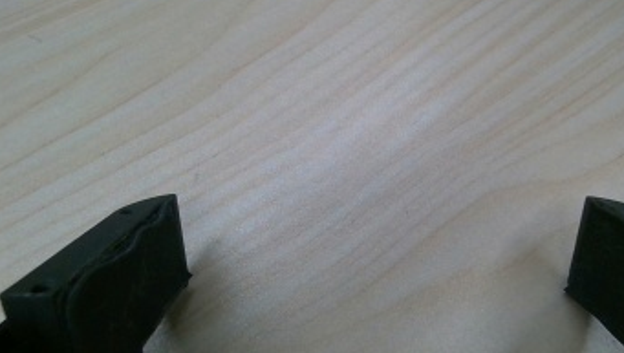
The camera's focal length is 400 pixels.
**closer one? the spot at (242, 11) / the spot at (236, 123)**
spot at (236, 123)

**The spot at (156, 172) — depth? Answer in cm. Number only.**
11.6

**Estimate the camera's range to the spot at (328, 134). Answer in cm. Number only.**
11.8

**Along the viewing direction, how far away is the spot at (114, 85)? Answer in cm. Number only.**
13.2

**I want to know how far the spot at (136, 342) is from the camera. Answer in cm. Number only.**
6.9

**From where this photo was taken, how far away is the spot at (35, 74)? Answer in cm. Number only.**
13.6

